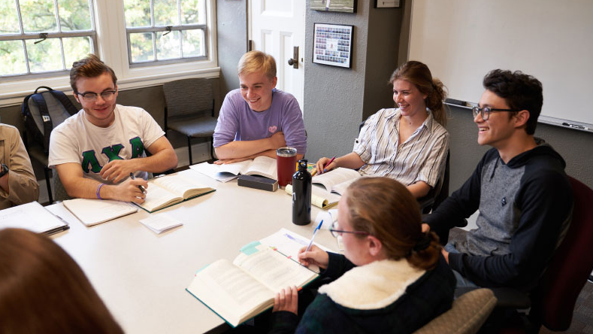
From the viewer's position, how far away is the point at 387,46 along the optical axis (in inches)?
130

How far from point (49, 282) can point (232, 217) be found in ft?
3.75

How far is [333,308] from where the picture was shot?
100cm

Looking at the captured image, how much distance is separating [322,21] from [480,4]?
1.15 meters

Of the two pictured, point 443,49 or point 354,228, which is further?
point 443,49

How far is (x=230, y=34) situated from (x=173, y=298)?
11.4 feet

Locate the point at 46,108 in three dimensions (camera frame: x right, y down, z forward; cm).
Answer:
(-180, -42, 325)

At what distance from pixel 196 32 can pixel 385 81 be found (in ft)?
6.75

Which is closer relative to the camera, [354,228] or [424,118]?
[354,228]

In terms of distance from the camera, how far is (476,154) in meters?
3.00

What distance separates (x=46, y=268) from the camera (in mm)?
625

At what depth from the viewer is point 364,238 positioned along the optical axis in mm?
1087

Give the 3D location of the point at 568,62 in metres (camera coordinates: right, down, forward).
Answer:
(1.52, -0.58, 2.53)

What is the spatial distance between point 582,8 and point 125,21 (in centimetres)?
336

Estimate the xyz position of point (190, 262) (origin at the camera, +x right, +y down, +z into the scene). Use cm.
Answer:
(-34, 31, 145)

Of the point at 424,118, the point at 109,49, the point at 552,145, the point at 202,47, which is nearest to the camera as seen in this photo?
the point at 424,118

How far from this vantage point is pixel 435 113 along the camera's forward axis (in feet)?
7.29

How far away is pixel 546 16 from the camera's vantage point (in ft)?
8.37

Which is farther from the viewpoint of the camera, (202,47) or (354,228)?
(202,47)

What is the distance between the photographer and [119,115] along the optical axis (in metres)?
2.21

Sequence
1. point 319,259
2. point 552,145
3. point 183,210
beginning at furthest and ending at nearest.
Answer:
point 552,145
point 183,210
point 319,259

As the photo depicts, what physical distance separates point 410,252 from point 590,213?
0.75m

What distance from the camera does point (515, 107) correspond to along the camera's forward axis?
1.59 m
